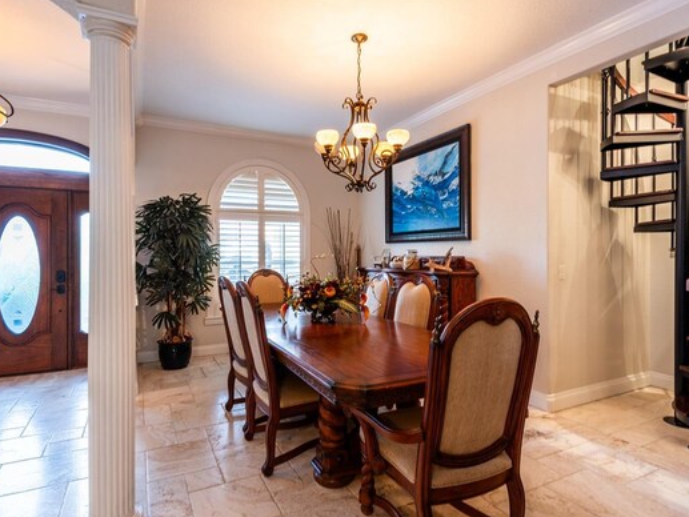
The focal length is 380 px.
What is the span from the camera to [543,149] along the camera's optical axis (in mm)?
3272

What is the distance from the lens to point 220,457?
2.42m

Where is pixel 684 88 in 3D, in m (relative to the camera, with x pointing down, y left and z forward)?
(-1.35, -2.69, 3.16)

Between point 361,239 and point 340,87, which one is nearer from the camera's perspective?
point 340,87

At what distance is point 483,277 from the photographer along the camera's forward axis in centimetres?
389

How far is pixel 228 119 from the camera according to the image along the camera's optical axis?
15.0 feet

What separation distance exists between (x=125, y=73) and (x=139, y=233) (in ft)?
9.20

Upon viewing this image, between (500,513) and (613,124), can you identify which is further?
(613,124)

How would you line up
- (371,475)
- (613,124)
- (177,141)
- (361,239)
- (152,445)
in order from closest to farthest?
(371,475) < (152,445) < (613,124) < (177,141) < (361,239)

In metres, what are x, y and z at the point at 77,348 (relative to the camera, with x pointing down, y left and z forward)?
(1.03, 3.06, 4.15)

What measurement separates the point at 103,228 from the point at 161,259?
2667mm

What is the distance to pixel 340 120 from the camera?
186 inches

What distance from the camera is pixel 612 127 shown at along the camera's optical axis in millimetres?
3164

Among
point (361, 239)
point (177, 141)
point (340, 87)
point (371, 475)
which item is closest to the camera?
point (371, 475)

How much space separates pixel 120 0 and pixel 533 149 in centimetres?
315

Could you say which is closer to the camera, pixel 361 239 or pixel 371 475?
pixel 371 475

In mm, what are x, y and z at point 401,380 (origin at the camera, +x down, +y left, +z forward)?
(514, -235, 1616)

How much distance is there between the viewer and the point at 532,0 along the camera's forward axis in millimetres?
2547

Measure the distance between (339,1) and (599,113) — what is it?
105 inches

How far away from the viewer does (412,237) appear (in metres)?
4.72

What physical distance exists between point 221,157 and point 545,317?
412 cm

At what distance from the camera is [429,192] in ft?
14.6

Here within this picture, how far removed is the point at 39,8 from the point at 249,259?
10.7 feet
